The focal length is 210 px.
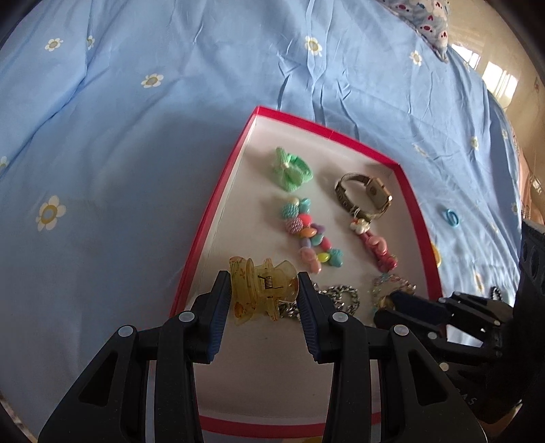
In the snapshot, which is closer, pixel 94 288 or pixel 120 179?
pixel 94 288

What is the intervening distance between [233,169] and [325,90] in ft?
1.075

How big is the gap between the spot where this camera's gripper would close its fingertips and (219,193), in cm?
6.5

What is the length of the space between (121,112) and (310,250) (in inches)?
13.21

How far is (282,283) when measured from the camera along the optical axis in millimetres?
110

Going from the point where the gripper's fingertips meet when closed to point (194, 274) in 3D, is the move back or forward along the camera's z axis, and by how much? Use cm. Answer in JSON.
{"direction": "back", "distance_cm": 1.8}

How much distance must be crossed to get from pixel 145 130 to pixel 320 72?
0.340 meters

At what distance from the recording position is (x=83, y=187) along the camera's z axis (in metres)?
0.164

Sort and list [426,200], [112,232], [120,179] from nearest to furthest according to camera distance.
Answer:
[112,232], [120,179], [426,200]

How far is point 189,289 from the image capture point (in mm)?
105

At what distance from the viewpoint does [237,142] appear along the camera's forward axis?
0.549 feet

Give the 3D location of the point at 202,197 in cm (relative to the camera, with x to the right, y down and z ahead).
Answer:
(-5.3, -2.4, 18.0)

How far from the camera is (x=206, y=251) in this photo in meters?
0.133

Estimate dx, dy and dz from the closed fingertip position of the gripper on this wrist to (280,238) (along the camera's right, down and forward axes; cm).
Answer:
(1.4, -2.4, 2.7)

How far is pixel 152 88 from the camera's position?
287 millimetres

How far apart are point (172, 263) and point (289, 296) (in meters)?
0.087

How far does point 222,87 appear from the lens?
0.318 m

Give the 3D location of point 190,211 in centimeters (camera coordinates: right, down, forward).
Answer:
(-6.1, -1.2, 17.0)

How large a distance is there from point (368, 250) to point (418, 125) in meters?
0.442

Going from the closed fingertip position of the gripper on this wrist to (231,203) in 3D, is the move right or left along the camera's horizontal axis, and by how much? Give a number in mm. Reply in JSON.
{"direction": "left", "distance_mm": 24}

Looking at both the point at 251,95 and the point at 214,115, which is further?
the point at 251,95

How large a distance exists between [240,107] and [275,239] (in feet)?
0.815

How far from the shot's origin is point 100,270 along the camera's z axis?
0.419 feet

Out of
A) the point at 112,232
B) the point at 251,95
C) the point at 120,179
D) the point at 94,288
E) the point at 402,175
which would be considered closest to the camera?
the point at 94,288

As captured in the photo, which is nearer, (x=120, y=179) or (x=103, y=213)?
(x=103, y=213)

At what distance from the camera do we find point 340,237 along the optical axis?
0.567 ft

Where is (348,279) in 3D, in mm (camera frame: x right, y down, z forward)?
(67, 43, 151)
